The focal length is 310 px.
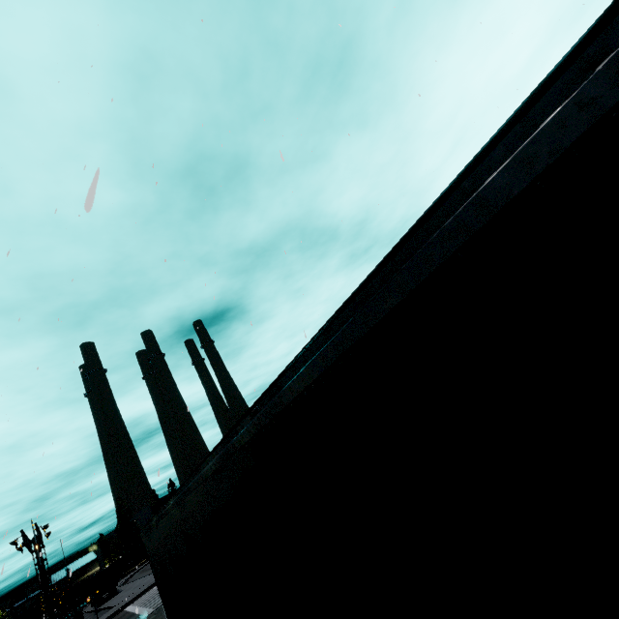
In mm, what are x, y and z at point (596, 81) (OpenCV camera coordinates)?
(871, -692, 940)

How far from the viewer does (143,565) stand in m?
71.4

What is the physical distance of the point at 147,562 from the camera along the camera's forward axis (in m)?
73.1

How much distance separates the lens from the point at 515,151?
1.16 meters

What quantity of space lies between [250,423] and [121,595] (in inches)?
2057

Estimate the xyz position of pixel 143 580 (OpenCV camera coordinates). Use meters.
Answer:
(-19.83, 32.43, 37.00)

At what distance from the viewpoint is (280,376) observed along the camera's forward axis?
250 cm

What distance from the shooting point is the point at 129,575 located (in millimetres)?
66500

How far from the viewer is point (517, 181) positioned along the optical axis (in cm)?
112

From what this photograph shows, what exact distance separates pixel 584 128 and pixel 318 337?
62.8 inches

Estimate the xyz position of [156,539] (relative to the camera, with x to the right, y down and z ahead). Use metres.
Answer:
(-3.96, 5.93, 7.99)

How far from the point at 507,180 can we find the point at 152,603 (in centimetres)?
3151

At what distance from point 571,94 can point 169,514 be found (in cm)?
809

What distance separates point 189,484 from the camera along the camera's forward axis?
504 cm

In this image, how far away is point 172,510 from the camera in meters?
6.05

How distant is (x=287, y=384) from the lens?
2.42m
